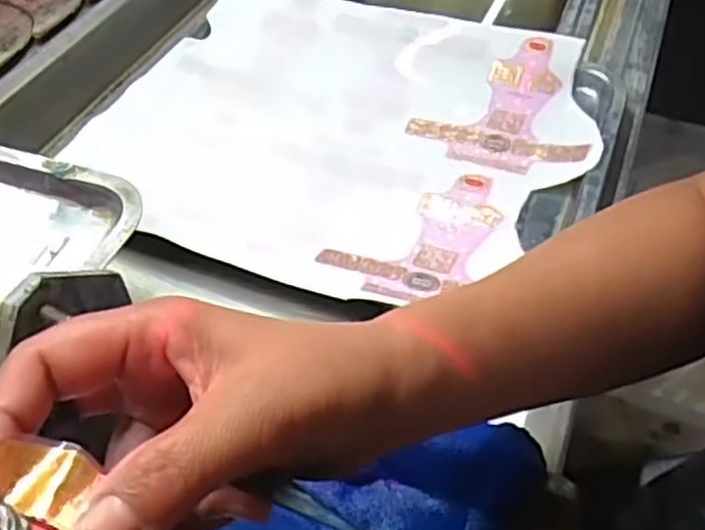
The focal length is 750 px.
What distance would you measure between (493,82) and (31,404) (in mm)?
478

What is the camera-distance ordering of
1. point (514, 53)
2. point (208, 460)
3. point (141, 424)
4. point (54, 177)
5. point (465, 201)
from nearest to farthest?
point (208, 460) → point (141, 424) → point (54, 177) → point (465, 201) → point (514, 53)

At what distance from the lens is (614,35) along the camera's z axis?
0.669 metres

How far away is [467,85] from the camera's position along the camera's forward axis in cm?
60.2

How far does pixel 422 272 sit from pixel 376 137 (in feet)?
0.491

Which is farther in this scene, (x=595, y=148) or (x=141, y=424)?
(x=595, y=148)

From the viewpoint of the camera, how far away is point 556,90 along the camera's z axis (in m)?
0.593

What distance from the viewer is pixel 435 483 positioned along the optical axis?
357 millimetres

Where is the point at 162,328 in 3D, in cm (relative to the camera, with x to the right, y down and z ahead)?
(-6.0, 1.9, 23.4)

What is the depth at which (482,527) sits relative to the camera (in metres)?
0.343

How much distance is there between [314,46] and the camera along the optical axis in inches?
25.66

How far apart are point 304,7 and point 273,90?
0.345 ft

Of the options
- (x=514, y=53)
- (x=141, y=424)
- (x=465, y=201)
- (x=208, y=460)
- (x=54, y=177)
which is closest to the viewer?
(x=208, y=460)

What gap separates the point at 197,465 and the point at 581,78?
1.630 ft

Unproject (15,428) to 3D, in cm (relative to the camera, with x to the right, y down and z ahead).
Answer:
(-9.6, 4.6, 21.2)

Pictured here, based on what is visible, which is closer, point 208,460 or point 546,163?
point 208,460

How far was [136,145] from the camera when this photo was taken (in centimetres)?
58.2

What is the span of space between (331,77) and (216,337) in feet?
1.401

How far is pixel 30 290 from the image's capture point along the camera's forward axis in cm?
32.2

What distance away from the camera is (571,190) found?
0.522 metres

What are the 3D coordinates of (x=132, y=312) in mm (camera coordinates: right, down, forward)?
(-70, 15, 235)

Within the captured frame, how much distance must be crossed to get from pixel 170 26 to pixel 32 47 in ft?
0.460
